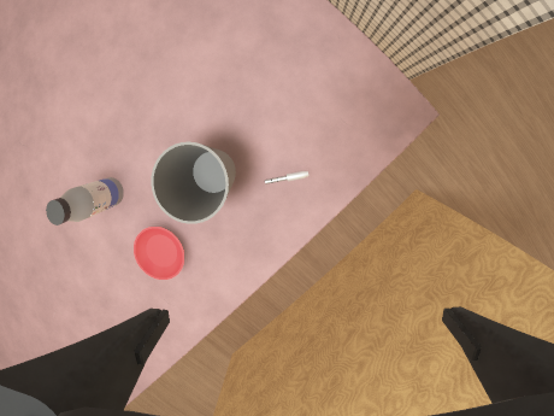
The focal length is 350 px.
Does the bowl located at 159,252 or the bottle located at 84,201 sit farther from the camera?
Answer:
The bowl
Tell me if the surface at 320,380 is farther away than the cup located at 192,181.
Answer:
Yes
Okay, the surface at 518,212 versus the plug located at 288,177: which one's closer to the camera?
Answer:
The plug located at 288,177
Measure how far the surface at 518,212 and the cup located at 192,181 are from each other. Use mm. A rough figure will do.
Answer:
1414 millimeters
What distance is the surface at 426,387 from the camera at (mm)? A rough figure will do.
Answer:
515 millimeters
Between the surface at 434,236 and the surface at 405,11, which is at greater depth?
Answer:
The surface at 434,236
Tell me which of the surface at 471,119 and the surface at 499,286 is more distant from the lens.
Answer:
The surface at 471,119
